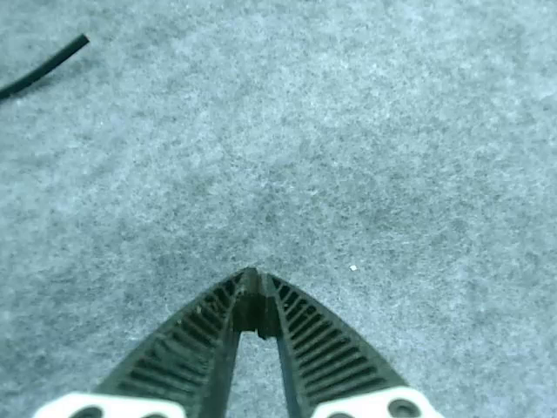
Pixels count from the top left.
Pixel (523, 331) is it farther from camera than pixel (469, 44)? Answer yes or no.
No
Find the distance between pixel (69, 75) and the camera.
Approximately 6.4in
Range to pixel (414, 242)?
Approximately 6.2in
